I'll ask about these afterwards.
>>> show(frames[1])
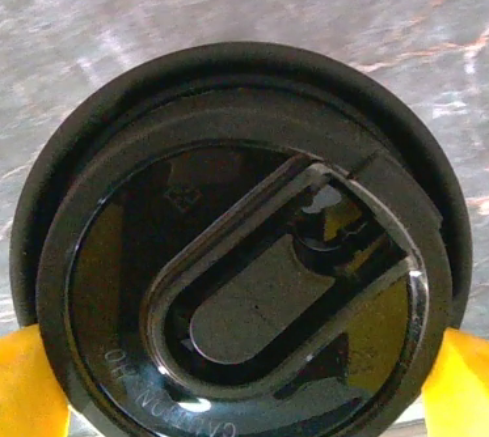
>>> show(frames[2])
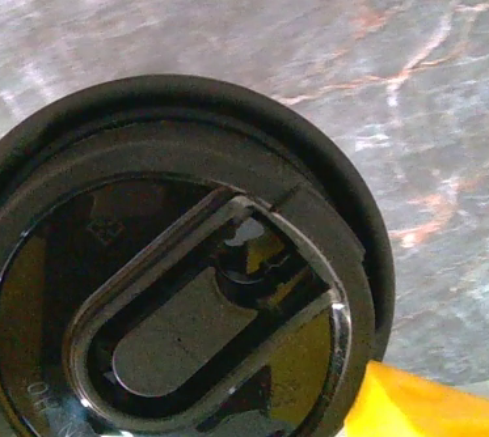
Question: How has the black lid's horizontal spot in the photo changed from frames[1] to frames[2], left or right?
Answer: Left

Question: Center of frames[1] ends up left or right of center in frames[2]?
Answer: Left

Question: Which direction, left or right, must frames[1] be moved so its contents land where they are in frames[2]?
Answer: Left

